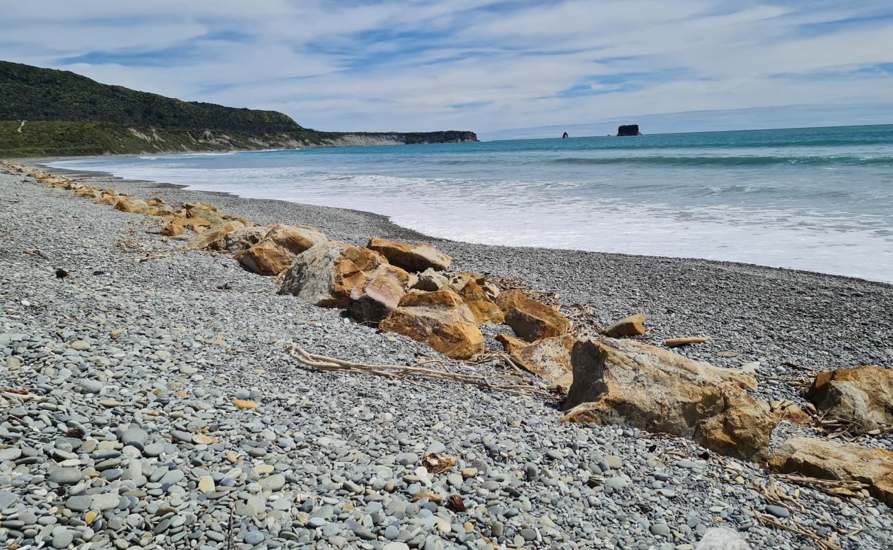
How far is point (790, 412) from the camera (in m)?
4.297
